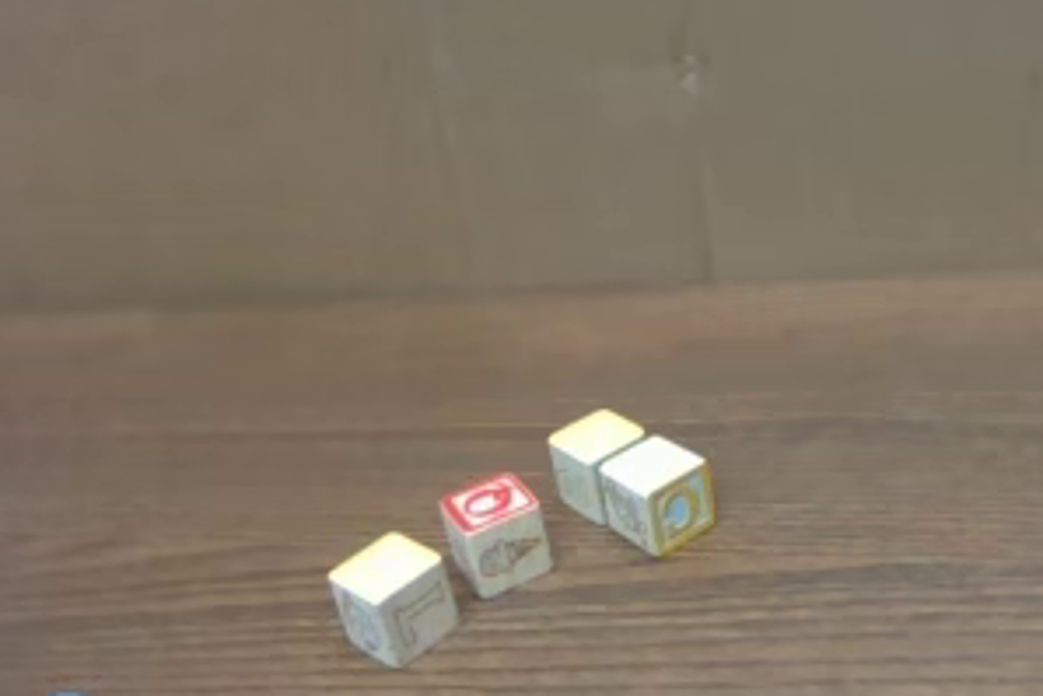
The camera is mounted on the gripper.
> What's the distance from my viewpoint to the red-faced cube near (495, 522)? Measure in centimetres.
roughly 41.4 cm
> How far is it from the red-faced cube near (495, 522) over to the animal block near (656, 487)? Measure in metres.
roughly 0.060 m
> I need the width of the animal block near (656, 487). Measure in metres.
roughly 0.040 m
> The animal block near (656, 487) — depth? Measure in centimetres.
roughly 41.9 cm
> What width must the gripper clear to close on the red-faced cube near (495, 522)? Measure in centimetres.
roughly 3.4 cm
